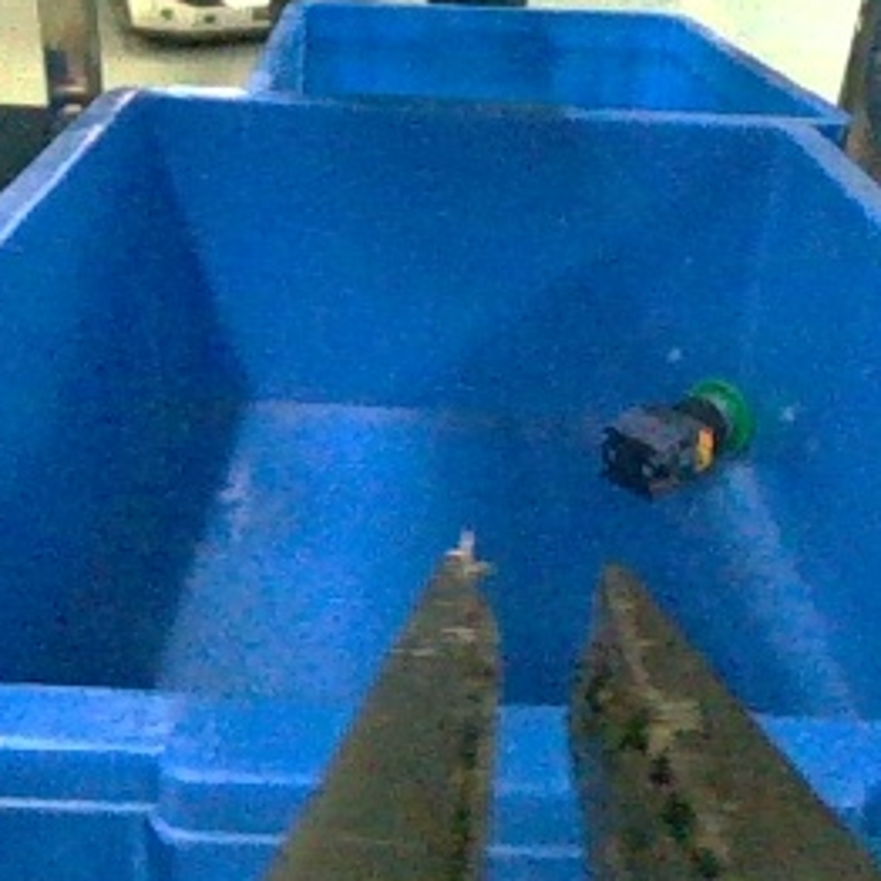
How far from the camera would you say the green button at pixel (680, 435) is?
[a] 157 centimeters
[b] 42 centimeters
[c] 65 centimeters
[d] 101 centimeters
[c] 65 centimeters
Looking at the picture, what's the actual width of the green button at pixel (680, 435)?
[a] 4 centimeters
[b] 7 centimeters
[a] 4 centimeters
